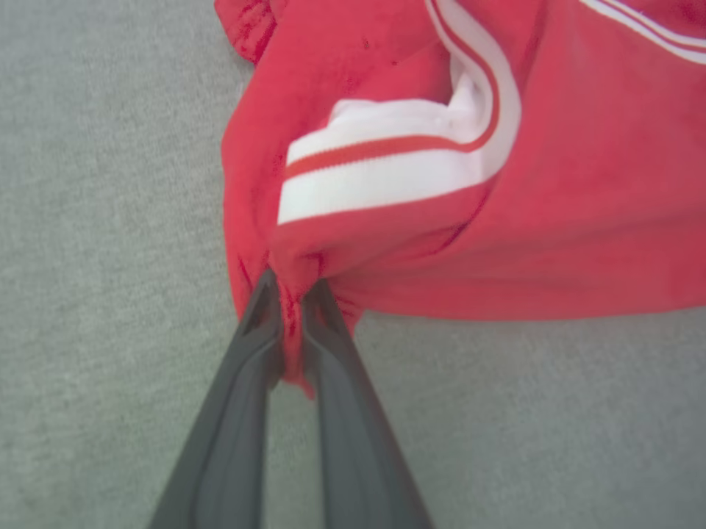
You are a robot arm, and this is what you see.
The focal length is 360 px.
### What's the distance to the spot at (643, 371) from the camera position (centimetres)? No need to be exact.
15

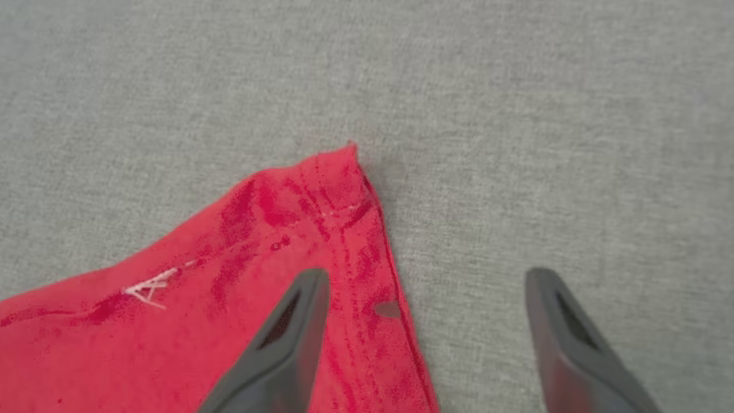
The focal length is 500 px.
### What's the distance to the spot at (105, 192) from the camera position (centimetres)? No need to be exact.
20

